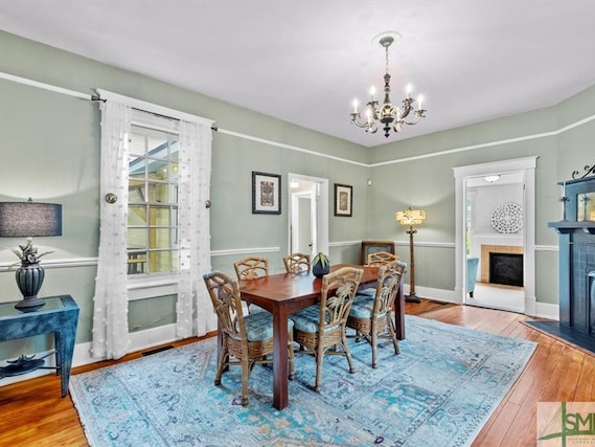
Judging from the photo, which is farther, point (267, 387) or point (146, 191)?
point (146, 191)

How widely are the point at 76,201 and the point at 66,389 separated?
1.58 metres

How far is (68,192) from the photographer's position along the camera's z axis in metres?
2.90

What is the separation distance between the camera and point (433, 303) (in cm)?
499

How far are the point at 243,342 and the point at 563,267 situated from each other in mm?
3831

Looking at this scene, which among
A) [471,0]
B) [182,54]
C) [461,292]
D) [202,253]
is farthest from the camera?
[461,292]

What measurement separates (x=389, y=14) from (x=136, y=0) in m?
1.83

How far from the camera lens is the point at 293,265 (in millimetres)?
3931

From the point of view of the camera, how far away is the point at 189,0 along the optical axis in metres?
2.22

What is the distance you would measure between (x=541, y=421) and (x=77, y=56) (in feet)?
15.5

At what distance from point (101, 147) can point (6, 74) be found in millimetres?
822

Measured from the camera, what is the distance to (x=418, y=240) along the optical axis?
540 cm

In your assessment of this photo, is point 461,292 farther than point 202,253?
Yes

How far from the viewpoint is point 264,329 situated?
2.34 m

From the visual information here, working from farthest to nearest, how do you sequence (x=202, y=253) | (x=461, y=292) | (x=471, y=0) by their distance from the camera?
(x=461, y=292), (x=202, y=253), (x=471, y=0)

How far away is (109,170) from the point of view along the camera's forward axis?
3.03 m

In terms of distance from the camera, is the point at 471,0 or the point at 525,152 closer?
the point at 471,0

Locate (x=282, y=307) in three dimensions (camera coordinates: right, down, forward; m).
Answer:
(-0.10, 0.59, 2.18)

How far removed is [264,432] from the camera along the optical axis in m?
1.90

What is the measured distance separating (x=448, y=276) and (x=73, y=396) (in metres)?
4.97

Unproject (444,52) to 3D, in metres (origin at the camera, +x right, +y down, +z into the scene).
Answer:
(1.36, -1.57, 2.78)

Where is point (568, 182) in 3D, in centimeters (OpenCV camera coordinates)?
(317, -48, 348)

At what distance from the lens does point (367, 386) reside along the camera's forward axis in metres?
2.41
